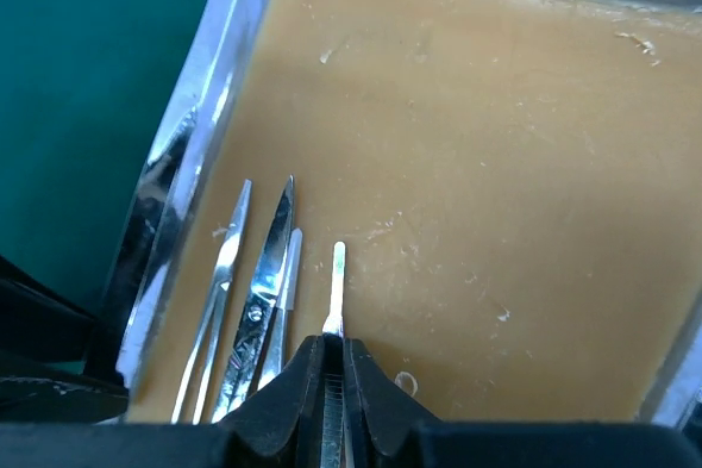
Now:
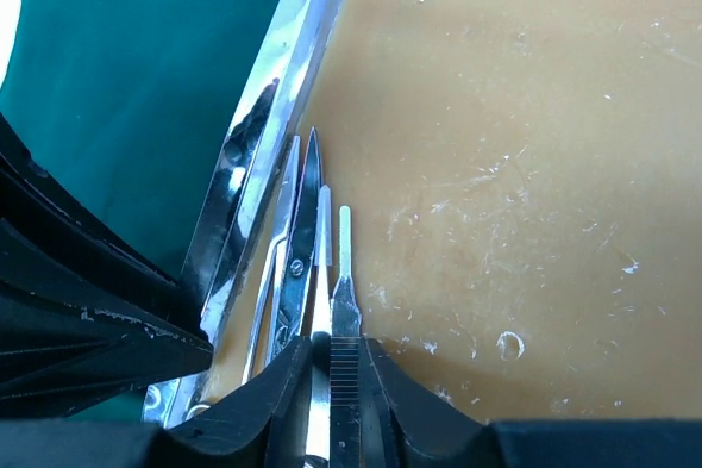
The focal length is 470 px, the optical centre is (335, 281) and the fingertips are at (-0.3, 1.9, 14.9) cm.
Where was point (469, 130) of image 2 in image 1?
[367, 186]
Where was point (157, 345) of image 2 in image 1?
[70, 399]
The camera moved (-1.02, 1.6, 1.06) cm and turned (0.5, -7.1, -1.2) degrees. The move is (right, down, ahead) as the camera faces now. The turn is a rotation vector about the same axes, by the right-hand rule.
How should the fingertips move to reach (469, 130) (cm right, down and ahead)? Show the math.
Same point in image 1: (367, 186)
Lens distortion: small
Without the rotation = (367, 186) rotated by (-0.5, 7.1, 1.2) degrees = (428, 190)
Disparity in y = 190 − 130 = 60 px
Pixels from centre = 190 − 281 = -91 px
Depth = (focal length × move down − pixels from centre × move ahead) ÷ disparity = (470 × 1.6 − (-91) × 1.06) ÷ 60 = (752 − (-96.46)) ÷ 60 = 848.46 ÷ 60 = 14.1 cm
Right of the camera = (x − centre x) × depth ÷ focal length = (469 − 335) × 14.1 ÷ 470 = 4.0 cm
Down from the camera = (y − centre y) × depth ÷ focal length = (130 − 281) × 14.1 ÷ 470 = -4.5 cm
From the fingertips = (right, down, depth) − fingertips = (4.0, -4.5, 14.1) − (-0.3, 1.9, 14.9) = (4.3, -6.4, -0.8) cm
Would the fingertips close on that exact spot? no
